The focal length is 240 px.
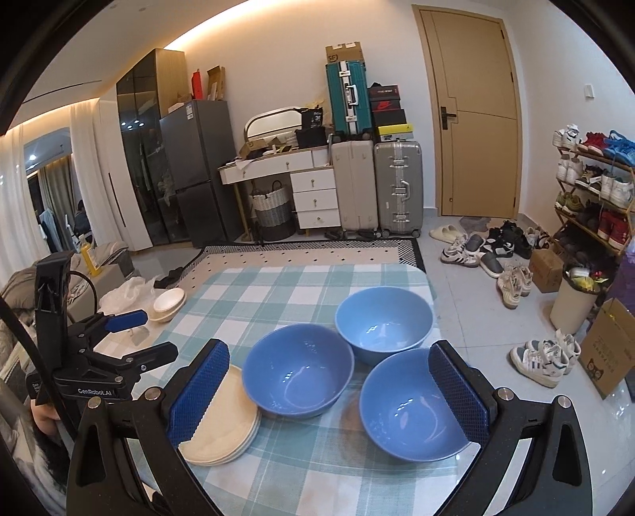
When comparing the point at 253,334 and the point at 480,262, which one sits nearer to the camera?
the point at 253,334

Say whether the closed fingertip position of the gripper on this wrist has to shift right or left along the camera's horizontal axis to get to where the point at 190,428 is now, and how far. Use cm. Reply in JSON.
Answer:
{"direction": "left", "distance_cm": 5.4}

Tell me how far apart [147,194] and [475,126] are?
152.76 inches

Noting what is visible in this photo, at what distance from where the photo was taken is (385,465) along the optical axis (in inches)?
11.09

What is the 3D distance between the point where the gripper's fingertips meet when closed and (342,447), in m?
0.307

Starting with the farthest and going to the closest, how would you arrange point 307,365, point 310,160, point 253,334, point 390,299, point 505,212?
point 505,212 → point 310,160 → point 253,334 → point 390,299 → point 307,365

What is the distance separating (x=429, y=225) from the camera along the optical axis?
2168mm

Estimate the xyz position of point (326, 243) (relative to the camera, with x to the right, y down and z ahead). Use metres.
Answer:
(-0.020, -0.270, 2.104)

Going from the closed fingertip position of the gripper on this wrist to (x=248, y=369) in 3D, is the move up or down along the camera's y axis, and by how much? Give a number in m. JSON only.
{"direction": "down", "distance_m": 0.123}

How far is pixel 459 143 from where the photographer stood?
77.40 inches

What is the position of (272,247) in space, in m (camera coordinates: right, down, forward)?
(-0.511, -0.245, 2.183)

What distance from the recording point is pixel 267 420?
1.214 feet

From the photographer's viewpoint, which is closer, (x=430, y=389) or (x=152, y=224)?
(x=430, y=389)

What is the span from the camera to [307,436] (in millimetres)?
342

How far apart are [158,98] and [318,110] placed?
1839mm

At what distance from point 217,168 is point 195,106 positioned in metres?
0.712

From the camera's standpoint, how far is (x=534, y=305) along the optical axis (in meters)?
1.066

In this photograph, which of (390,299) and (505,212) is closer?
(390,299)

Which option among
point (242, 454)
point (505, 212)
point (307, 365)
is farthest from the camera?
point (505, 212)

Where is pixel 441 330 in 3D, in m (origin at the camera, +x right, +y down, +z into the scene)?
(0.567, 0.278, 1.102)

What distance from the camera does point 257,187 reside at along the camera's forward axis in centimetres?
224.7

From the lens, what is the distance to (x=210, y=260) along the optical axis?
7.085ft

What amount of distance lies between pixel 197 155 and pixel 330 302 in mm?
2152

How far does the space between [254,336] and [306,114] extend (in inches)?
73.21

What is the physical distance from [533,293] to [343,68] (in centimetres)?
211.2

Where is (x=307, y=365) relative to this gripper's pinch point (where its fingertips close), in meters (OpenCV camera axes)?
(-0.041, 0.140, 0.319)

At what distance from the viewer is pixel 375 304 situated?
1.682 feet
